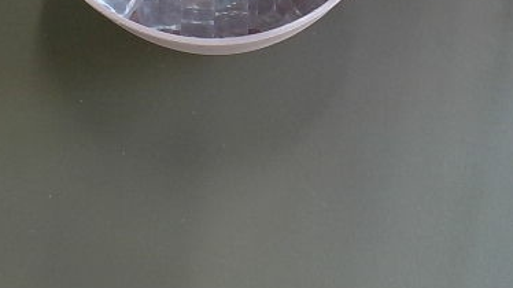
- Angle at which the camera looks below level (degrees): 79 degrees
